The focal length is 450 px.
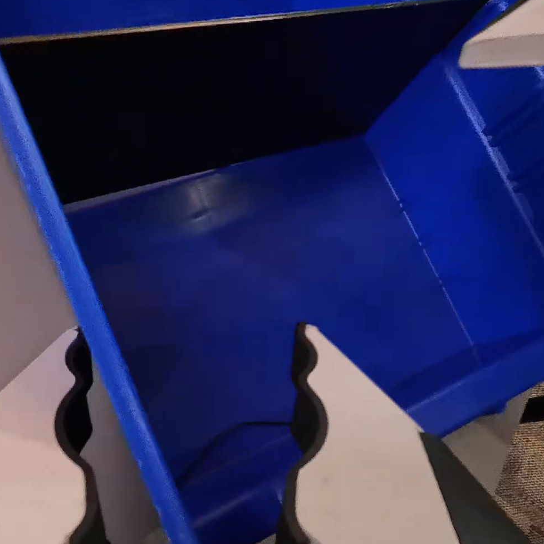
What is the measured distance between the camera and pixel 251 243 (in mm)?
219

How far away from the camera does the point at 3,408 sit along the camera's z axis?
83 millimetres

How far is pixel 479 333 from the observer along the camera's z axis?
243 millimetres

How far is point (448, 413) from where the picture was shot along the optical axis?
0.164 m

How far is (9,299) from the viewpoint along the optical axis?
0.549 ft

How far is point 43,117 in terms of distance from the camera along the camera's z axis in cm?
14.5

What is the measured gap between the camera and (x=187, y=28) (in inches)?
5.83

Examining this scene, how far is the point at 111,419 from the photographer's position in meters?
0.163
